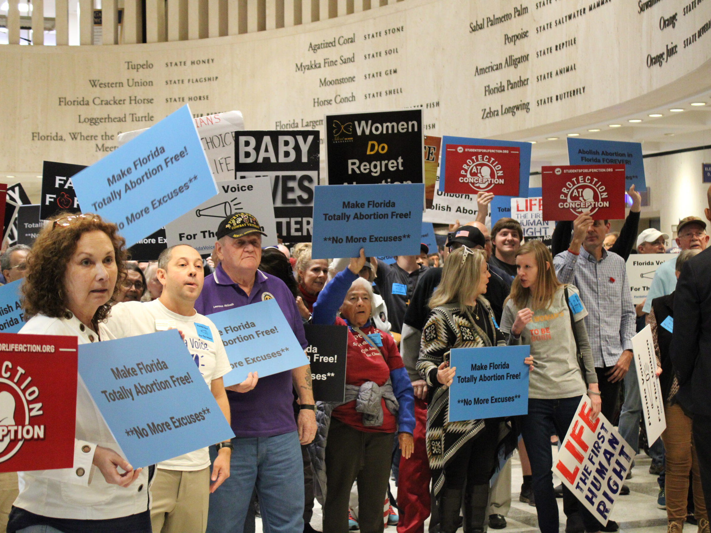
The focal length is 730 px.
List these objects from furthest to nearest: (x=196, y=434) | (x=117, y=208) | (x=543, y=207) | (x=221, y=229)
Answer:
(x=543, y=207)
(x=221, y=229)
(x=117, y=208)
(x=196, y=434)

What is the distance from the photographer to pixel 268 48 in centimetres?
1234

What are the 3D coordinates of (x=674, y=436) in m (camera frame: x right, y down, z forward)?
(1.92, 1.02, 4.40)

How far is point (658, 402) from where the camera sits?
4272mm

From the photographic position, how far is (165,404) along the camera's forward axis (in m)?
2.08

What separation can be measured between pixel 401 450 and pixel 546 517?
89 centimetres

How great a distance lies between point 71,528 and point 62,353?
53 centimetres

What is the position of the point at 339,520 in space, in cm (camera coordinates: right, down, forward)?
(-8, 136, 388)

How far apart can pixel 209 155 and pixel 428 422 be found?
2.22 meters

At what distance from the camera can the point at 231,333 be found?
3.17 meters

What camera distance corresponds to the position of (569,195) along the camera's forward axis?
510 centimetres

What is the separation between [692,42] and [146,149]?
18.3ft

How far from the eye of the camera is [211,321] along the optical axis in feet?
9.86

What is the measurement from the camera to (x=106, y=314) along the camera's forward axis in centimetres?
220

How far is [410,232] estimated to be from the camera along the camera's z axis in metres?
3.64

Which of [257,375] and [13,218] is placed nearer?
[257,375]

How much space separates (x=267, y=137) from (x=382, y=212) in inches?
49.8

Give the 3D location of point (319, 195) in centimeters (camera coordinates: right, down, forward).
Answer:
(-17, -34, 347)

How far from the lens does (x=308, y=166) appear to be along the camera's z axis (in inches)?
180

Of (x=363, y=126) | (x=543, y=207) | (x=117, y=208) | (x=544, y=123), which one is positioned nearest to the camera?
(x=117, y=208)

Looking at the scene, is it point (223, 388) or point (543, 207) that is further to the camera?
point (543, 207)

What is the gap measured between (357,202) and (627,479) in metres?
3.68

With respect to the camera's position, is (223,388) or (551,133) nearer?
(223,388)
